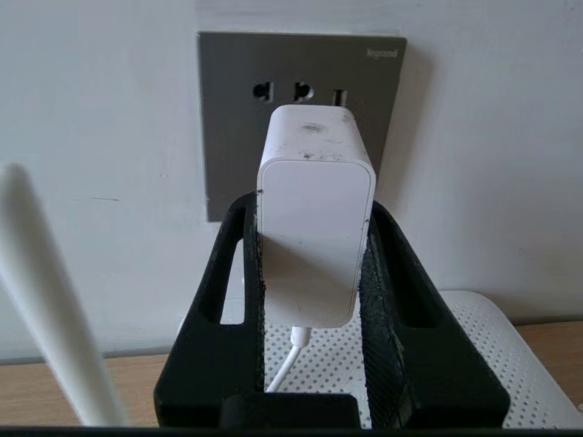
Q1. Depth estimate for the point at x=124, y=101, please.
A1. 6.8 inches or so.

Q2. Are the camera and the point at x=503, y=204 separated by more than 5 inches? Reply YES or NO.
A2. YES

Q3. Which one is less deep in the scene, the point at x=186, y=294 or the point at x=254, y=35?
A3. Should be the point at x=254, y=35.

Q4. Order the point at x=206, y=361 and the point at x=132, y=33 by distance to the camera: which is closest?
A4. The point at x=206, y=361 is closer.

